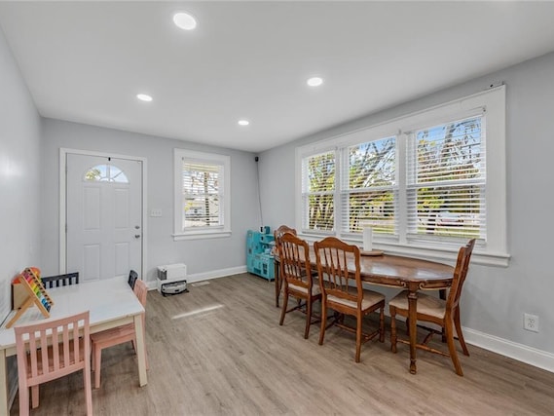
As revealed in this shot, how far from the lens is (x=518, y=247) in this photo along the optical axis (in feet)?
7.36

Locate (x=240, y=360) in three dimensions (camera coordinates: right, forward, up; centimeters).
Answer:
(-33, 222, -134)

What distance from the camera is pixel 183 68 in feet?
7.27

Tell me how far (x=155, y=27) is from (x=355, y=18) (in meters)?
1.35

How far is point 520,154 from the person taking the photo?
2238 mm

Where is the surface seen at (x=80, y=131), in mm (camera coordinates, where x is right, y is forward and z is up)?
(-2785, 3521, 1087)

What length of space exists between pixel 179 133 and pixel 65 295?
2741 millimetres

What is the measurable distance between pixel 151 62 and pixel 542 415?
3759mm

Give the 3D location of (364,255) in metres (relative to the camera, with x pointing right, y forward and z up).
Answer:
(1.01, 2.98, -0.55)

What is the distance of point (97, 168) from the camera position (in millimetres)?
3644

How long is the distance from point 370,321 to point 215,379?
1878mm

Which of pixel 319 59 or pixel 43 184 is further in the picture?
pixel 43 184

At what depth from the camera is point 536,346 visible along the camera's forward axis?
2.15 m

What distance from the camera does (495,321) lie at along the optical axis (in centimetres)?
236

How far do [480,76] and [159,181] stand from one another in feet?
14.2

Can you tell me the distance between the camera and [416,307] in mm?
2119

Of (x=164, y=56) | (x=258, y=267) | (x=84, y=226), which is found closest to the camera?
(x=164, y=56)

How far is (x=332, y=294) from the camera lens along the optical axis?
2.45 metres

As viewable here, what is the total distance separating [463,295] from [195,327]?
110 inches

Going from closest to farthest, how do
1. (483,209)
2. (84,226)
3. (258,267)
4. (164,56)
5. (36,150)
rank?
(164,56), (483,209), (36,150), (84,226), (258,267)

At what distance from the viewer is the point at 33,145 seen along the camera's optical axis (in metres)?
2.74

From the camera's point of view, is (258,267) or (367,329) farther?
(258,267)

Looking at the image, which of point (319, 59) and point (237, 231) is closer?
point (319, 59)
